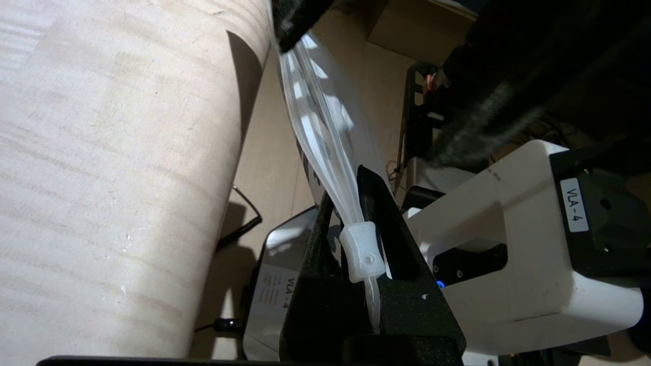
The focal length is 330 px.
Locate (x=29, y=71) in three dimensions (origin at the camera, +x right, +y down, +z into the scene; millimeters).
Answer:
(-186, -71, 207)

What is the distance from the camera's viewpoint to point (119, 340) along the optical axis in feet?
0.560

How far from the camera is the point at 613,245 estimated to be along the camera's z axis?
22.4 cm

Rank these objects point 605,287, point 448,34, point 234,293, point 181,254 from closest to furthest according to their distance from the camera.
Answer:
point 181,254 → point 605,287 → point 234,293 → point 448,34

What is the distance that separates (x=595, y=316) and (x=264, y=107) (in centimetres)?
111.6

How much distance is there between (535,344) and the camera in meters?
0.337

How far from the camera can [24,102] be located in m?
0.197

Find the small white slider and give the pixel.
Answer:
(361, 252)

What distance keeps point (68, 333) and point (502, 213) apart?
0.330 m

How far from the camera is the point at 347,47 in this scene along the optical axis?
1.412 metres

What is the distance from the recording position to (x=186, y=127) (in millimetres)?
225

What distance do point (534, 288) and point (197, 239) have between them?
0.254 m

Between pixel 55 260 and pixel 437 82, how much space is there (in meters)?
0.547

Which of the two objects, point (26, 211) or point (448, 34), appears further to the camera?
point (448, 34)

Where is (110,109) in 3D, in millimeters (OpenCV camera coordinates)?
(-139, -49, 212)

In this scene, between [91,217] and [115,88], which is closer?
[91,217]

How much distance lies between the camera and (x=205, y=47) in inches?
9.83

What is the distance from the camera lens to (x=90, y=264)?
17.6 centimetres
